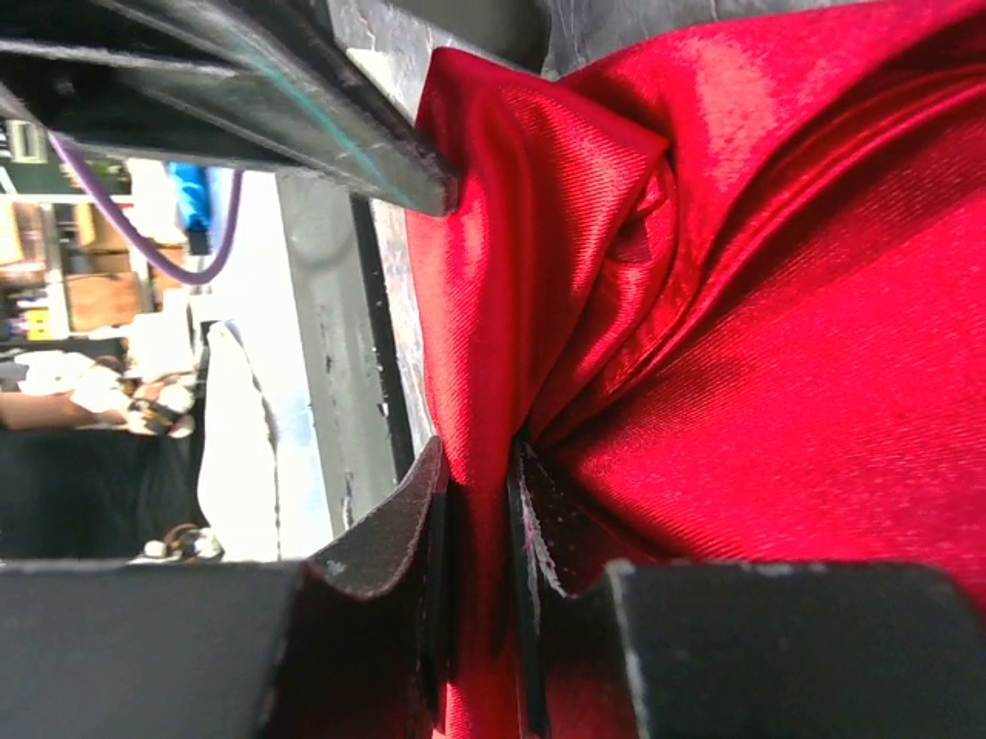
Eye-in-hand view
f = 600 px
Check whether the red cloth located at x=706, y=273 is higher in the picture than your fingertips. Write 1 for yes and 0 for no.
1
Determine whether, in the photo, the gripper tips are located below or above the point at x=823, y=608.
above
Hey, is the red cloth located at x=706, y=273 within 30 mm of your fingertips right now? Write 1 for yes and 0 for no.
0
